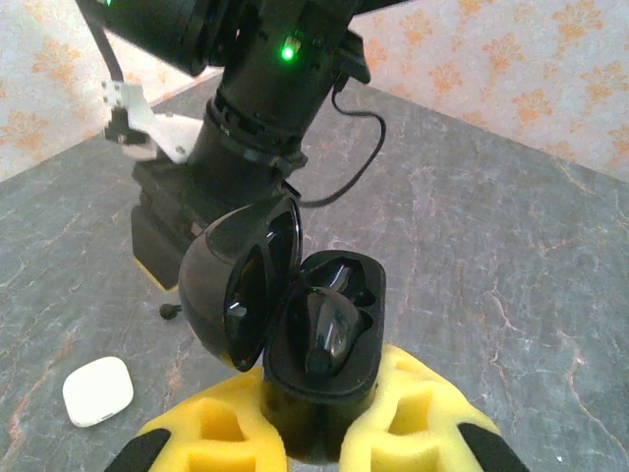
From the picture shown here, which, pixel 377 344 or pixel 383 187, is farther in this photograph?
pixel 383 187

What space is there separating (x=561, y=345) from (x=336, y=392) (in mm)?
386

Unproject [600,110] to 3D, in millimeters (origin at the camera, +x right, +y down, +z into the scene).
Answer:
(418, -182, 552)

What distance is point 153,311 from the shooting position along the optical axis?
0.356 meters

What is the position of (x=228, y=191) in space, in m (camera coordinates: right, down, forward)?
(-0.048, -0.027, 0.228)

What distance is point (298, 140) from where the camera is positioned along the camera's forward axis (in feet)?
0.736

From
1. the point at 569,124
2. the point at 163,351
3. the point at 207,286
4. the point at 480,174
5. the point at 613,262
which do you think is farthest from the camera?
the point at 569,124

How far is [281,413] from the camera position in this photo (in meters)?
0.064

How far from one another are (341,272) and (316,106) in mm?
141

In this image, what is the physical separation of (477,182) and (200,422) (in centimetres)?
52.2

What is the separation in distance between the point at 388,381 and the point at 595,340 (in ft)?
1.297

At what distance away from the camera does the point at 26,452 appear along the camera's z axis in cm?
27.3

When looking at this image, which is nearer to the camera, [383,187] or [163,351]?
[163,351]

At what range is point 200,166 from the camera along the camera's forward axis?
8.97 inches

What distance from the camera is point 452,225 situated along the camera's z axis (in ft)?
1.499

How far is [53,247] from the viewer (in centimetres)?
39.6

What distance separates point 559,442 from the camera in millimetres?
302

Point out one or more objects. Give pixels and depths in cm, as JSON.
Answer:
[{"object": "black charging case", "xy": [329, 324], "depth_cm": 6.6}, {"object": "lid", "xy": [236, 295], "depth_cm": 6.7}]
